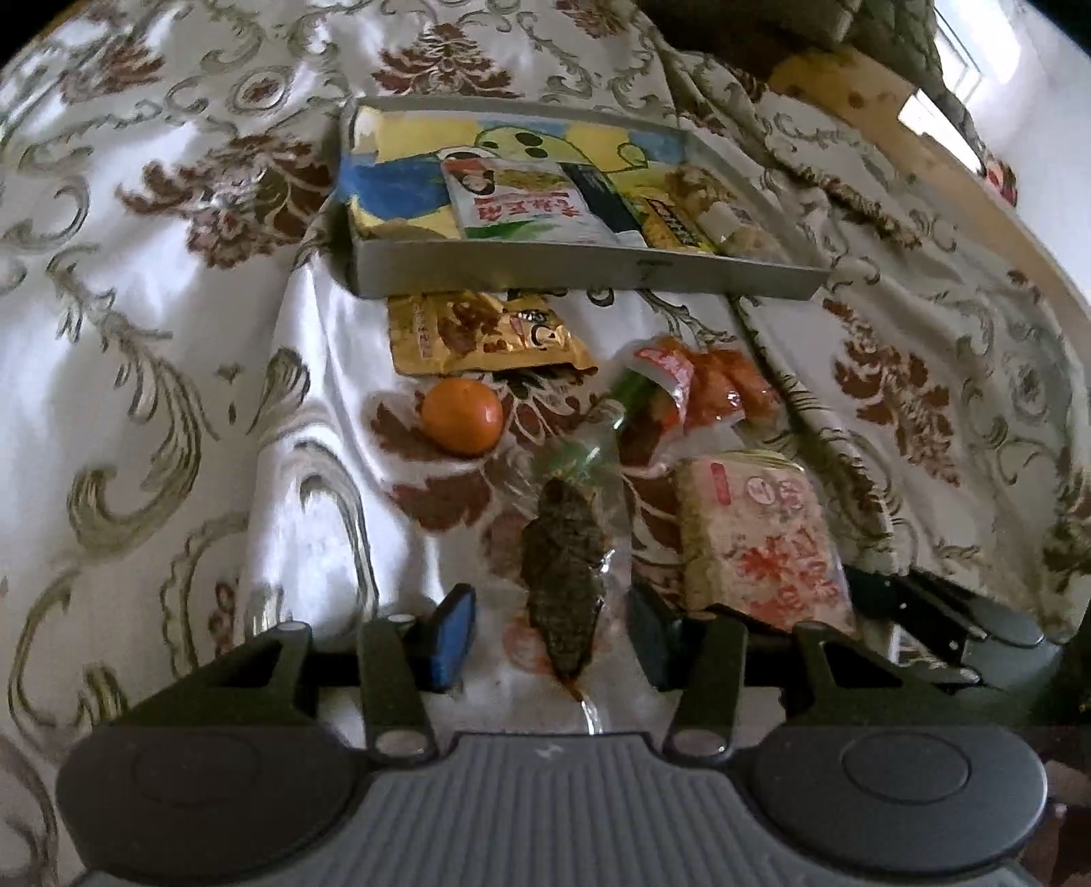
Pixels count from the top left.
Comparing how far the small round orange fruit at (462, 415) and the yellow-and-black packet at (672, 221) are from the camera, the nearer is the small round orange fruit.
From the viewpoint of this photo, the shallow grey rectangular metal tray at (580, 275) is 27.7 cm away.
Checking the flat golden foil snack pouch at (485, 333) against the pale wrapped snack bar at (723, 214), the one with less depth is the flat golden foil snack pouch.
